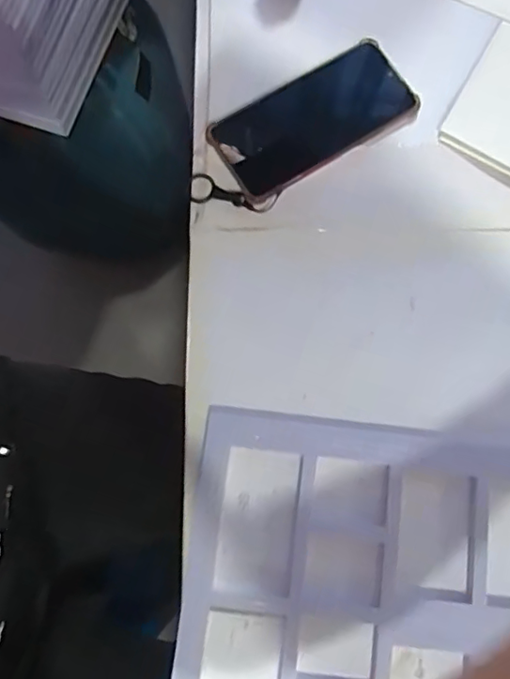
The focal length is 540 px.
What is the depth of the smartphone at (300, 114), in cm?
44.6
